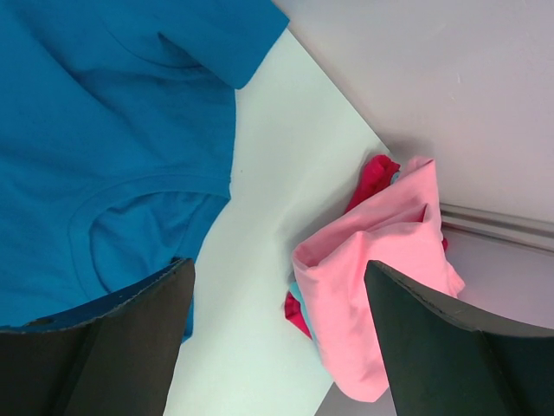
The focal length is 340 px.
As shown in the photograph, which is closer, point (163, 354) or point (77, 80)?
point (163, 354)

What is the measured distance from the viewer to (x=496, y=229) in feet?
1.413

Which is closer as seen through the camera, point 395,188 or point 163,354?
point 163,354

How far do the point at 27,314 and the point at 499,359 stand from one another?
331mm

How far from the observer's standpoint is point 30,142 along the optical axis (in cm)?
25.3

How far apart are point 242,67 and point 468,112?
0.207 meters

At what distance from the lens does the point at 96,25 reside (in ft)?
0.829

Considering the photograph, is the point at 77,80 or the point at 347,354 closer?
the point at 77,80

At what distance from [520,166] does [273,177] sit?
24.0cm

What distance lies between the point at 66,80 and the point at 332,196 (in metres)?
0.283

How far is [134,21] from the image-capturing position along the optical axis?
262 mm

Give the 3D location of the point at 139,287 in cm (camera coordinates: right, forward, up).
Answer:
(-4.6, 10.9, -2.5)

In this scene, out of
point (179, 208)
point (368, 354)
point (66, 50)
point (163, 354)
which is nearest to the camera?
point (163, 354)

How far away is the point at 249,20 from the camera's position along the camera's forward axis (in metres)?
0.301

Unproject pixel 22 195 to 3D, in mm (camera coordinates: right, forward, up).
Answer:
(-199, 257, 12)

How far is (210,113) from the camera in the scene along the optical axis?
0.313 meters

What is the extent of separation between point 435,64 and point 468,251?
288mm

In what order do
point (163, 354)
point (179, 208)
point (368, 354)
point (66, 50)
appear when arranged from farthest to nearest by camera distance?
point (368, 354) > point (179, 208) > point (66, 50) > point (163, 354)

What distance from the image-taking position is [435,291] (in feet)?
0.342

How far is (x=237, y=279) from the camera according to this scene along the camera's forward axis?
36.5cm

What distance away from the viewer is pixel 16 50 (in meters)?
0.235

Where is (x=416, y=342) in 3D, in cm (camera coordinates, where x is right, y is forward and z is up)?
(3.8, 9.4, -3.7)

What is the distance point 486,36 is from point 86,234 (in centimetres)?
33.5
